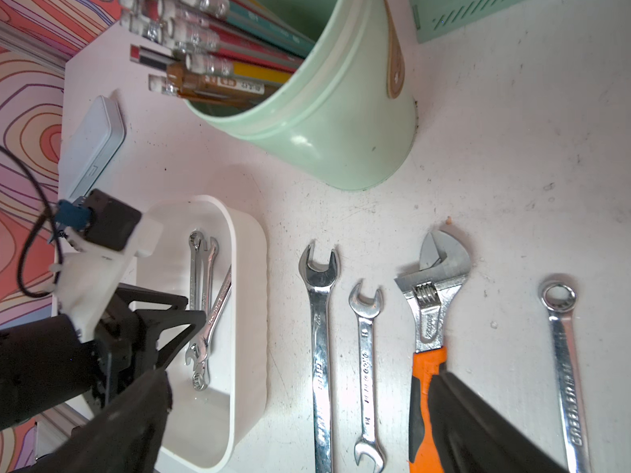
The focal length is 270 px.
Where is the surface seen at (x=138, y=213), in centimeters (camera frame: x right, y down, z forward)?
(-13.8, -1.7, 20.3)

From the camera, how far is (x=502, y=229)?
0.205 metres

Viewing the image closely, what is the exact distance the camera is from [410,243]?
0.234 m

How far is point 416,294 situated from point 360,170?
4.10 inches

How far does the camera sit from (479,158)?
21.4cm

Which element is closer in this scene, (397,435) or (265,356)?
(397,435)

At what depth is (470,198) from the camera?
215 mm

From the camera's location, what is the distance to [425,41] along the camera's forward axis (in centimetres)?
23.3

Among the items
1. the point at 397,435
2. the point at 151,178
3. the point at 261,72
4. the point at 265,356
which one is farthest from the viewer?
the point at 151,178

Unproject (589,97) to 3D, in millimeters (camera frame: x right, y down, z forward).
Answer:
(183, -87, 187)

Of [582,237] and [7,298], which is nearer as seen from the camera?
[582,237]

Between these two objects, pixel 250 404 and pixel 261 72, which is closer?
pixel 261 72

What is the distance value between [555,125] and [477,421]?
21.0 cm

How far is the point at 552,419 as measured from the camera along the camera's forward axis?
18.6cm

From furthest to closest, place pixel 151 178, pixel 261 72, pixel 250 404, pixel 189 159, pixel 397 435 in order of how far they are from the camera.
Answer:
pixel 151 178 → pixel 189 159 → pixel 250 404 → pixel 397 435 → pixel 261 72

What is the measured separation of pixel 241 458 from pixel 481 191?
0.353 m

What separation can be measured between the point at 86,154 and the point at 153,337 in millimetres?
440

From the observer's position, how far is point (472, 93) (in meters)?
0.218

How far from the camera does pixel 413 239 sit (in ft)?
0.763

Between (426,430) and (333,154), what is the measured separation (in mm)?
206

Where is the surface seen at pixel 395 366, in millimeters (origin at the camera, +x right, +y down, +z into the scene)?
(68, 104, 234)

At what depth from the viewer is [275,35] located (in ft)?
0.428

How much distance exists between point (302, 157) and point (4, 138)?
785 millimetres
